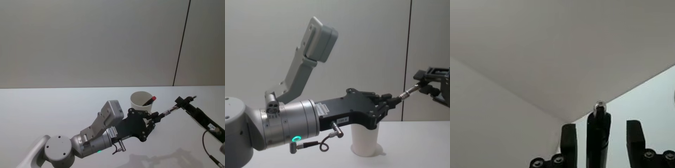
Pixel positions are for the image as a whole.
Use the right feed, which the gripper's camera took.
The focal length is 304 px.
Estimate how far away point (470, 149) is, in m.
0.853
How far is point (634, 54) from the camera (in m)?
0.696
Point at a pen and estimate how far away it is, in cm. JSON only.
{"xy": [597, 151], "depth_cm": 16.2}
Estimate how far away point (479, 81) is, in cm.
94.4
